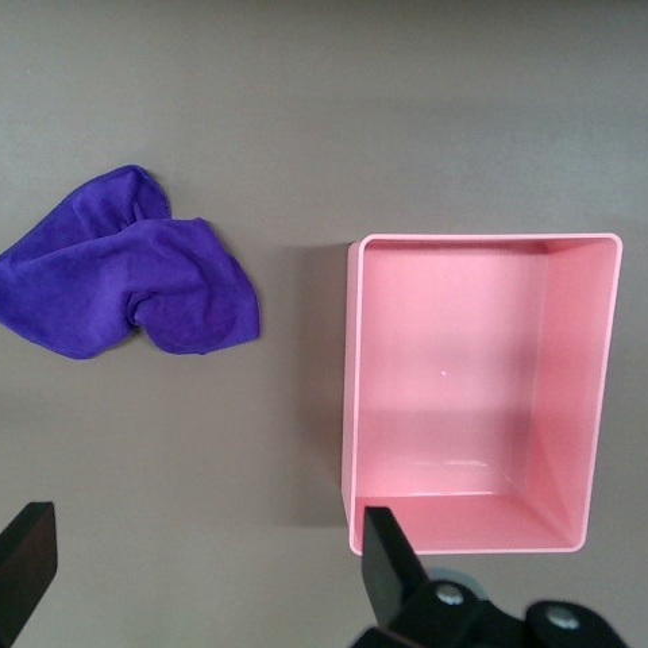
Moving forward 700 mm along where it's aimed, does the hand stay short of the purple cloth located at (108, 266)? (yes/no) no
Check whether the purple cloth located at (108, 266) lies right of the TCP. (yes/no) no
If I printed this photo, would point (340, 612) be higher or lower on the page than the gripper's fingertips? lower
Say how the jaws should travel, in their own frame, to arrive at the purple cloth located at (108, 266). left 136 mm, up 77 mm and forward 411 mm
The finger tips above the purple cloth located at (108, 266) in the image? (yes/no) no
